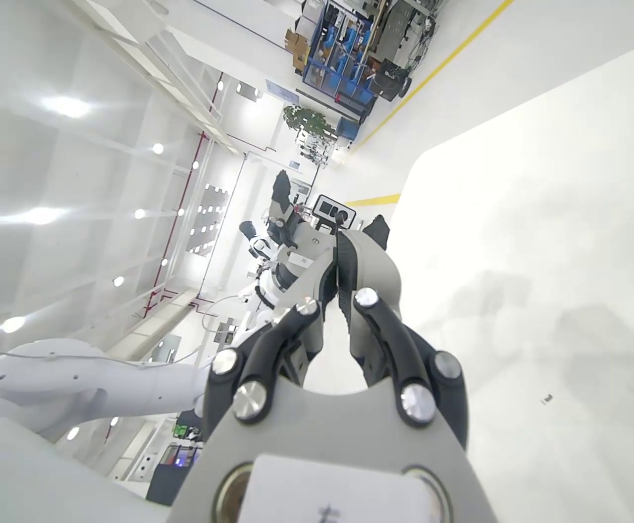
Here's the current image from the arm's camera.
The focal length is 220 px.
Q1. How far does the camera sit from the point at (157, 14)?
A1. 352.2 centimetres

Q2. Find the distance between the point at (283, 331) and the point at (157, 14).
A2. 582.2 centimetres

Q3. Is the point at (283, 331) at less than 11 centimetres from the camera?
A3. yes

